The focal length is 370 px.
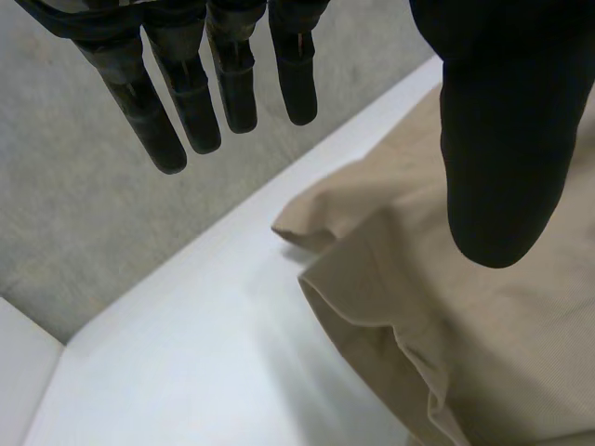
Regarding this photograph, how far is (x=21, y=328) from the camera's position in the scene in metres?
0.611

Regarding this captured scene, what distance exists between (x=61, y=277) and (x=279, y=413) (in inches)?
22.88

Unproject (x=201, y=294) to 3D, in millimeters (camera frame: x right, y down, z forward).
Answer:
(-133, 93, 499)

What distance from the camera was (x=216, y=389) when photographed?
316 mm

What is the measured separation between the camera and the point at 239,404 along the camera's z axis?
286 millimetres

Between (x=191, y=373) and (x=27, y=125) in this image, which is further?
(x=27, y=125)

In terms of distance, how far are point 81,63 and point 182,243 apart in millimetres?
351

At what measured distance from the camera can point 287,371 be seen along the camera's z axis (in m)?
0.288

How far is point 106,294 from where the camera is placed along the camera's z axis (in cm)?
69.4

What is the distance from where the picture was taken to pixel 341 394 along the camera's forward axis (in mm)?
243

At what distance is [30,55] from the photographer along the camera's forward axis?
56.7cm

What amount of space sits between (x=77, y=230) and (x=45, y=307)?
0.156 meters

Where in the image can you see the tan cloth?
(465, 308)

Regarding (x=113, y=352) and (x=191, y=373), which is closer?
(x=191, y=373)

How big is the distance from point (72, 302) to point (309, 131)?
565 mm

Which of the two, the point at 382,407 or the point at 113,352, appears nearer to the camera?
the point at 382,407

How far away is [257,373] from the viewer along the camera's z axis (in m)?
0.305

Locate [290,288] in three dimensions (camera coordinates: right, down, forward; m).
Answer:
(-0.008, 0.066, 0.388)
